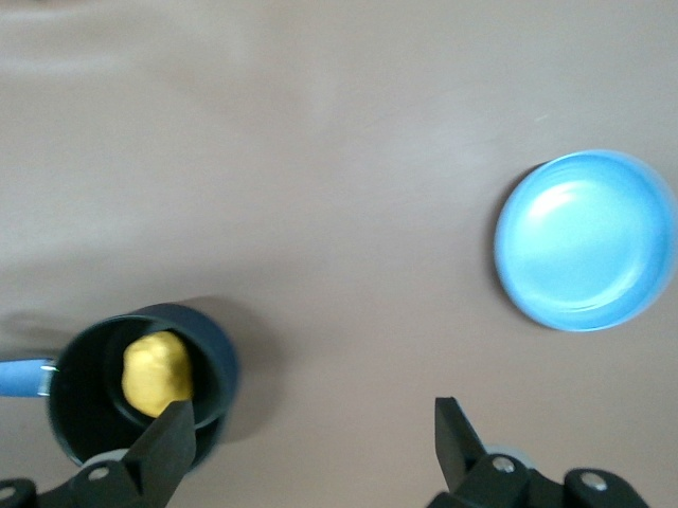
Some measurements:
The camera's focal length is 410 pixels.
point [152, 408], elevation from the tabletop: 48 mm
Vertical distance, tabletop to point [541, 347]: 0 mm
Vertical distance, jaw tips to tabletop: 301 mm
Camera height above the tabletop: 459 mm
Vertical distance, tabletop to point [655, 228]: 16 mm
